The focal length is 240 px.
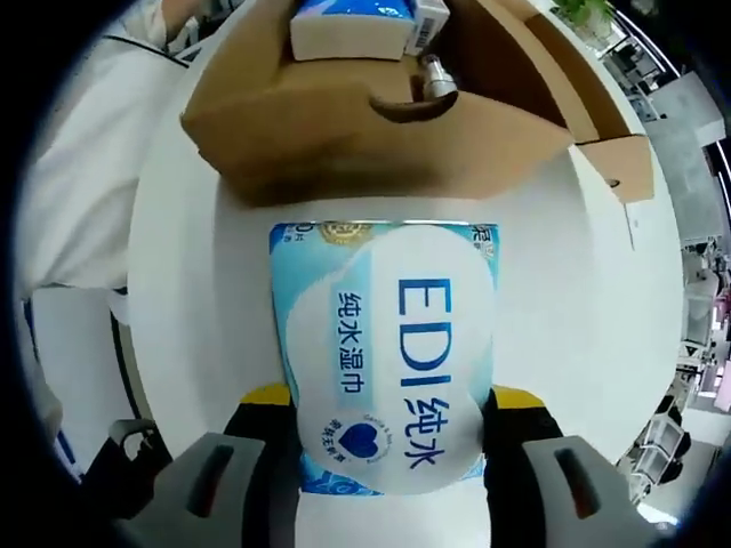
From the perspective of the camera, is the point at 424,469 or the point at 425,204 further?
the point at 425,204

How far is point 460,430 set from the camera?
0.240ft

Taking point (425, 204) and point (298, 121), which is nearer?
point (298, 121)

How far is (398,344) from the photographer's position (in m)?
0.076

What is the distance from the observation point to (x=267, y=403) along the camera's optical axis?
75mm

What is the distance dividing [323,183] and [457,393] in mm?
115

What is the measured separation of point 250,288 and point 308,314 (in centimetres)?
8.0

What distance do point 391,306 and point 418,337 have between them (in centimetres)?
1.4

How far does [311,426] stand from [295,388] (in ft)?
0.048

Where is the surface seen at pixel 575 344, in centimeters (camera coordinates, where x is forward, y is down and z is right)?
(16.8, 6.2, 17.8)

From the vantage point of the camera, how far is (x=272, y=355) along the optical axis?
0.130 metres

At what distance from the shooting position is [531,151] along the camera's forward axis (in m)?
0.083

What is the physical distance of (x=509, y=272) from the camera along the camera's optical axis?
0.517 ft

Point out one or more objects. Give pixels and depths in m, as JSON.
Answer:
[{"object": "shoe box", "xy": [377, 126], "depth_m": 0.072}, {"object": "tabletop", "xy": [194, 308], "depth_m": 0.122}]

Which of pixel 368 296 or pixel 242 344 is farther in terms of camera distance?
pixel 242 344

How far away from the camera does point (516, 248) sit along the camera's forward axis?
0.160m

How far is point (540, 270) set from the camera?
16.3 cm

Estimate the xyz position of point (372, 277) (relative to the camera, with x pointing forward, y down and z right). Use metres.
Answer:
(0.078, 0.000, -0.004)
